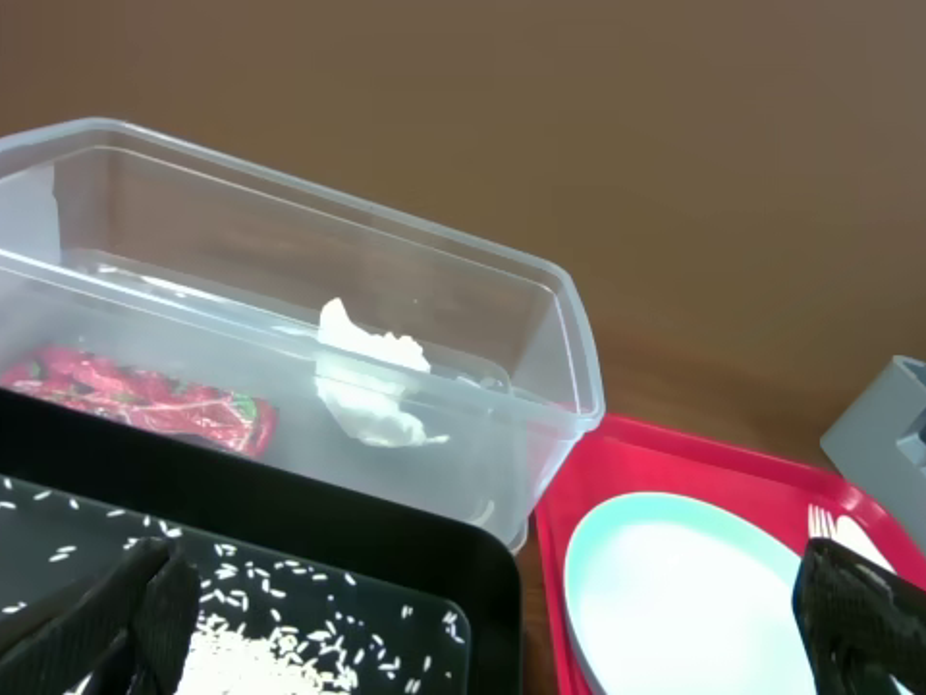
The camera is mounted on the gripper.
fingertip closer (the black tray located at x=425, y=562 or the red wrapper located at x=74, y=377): the black tray
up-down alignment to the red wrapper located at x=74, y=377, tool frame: 7.6 cm down
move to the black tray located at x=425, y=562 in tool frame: 3.3 cm left, 14.2 cm down and 14.4 cm forward
